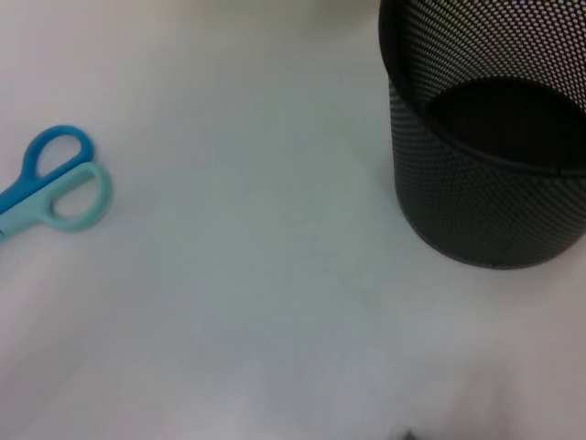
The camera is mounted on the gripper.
Q: depth from camera for the point at column 306, row 202
Options: 960 mm | 602 mm | 236 mm | 377 mm
A: 236 mm
Q: Camera distance of the point at column 504, row 181?
Options: 191 mm | 278 mm | 131 mm
A: 131 mm
Q: What distance is there between the point at column 232, row 296 and the point at column 306, row 202?
Options: 50 mm | 77 mm
A: 50 mm
Q: Please report the distance between the lens and the point at column 83, row 186.
Options: 259 mm | 68 mm | 133 mm
A: 259 mm
Q: What's the range from the camera to the point at column 192, row 252?
Options: 67 mm | 127 mm | 239 mm | 36 mm
A: 239 mm
Q: How much distance separates the camera from the point at column 232, row 296?
Options: 747 mm | 229 mm | 504 mm | 340 mm
A: 229 mm
Q: Checking: how far is the point at column 163, row 218 from my camera right now?
Options: 125 mm | 958 mm | 247 mm | 486 mm
A: 247 mm
